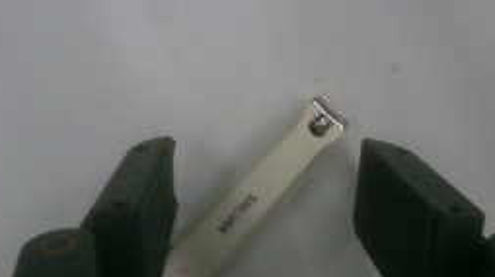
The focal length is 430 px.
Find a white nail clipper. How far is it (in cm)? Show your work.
Pixel: (205, 250)
Opposite edges: (221, 199), (254, 228)
Size in the image = √((254 - 221)² + (228 - 199)²) = 44 px
Physical size ≈ 1.0 cm
Depth = focal length · physical size / size in the image = 430 · 1.0 / 44 = 9.8 cm
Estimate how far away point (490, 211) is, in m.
0.11
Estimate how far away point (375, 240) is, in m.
0.09
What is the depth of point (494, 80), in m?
0.11
